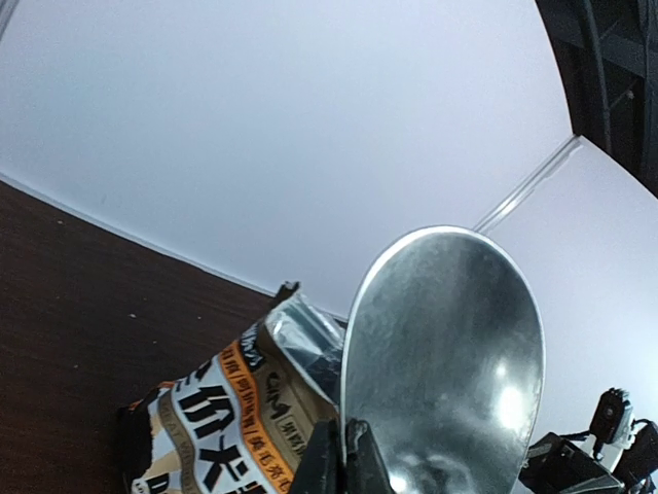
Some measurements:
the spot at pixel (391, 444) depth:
5.1 in
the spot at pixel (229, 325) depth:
25.4 in
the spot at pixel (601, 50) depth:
67.0 in
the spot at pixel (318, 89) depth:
22.4 in
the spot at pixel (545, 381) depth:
29.4 in
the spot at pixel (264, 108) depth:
22.0 in
